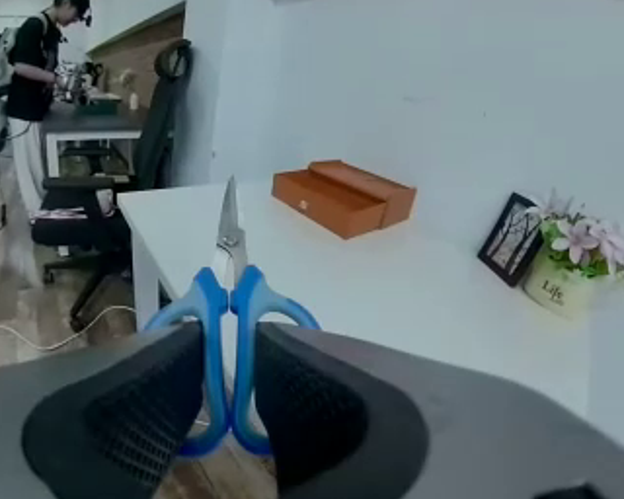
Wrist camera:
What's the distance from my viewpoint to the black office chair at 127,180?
Approximately 123.3 cm.
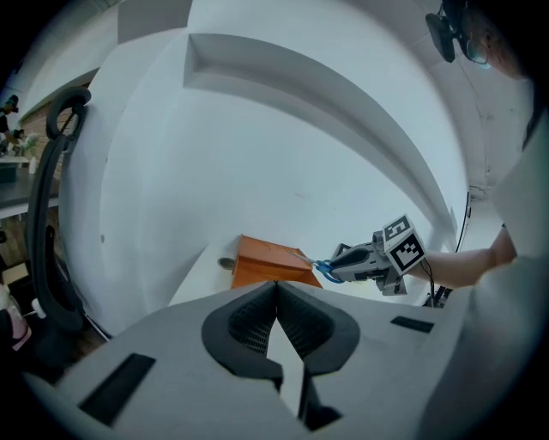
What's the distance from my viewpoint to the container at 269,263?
Approximately 40.3 cm.
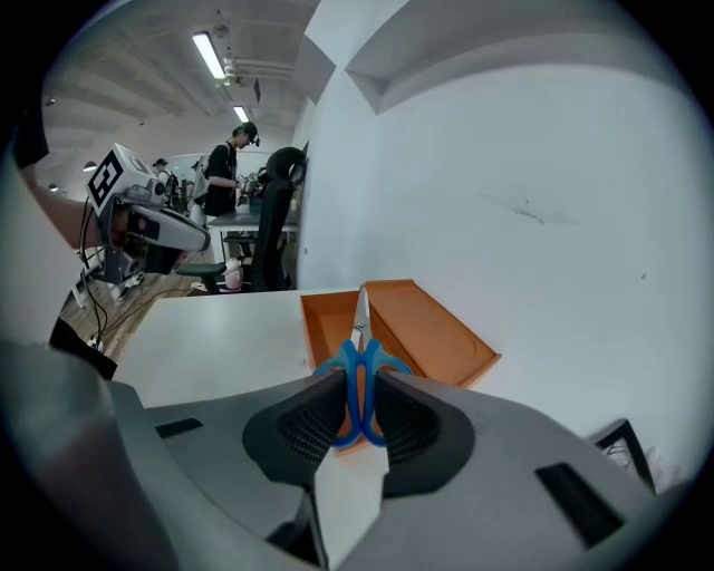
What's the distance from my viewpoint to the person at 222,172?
Approximately 121.4 cm.
